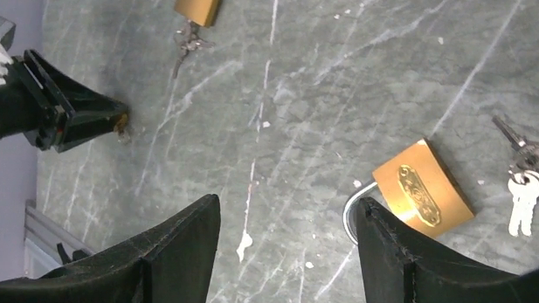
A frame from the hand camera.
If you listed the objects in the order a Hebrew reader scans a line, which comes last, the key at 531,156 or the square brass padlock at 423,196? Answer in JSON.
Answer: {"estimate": "the square brass padlock"}
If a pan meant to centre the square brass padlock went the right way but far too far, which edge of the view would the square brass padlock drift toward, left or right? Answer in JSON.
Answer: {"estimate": "left"}
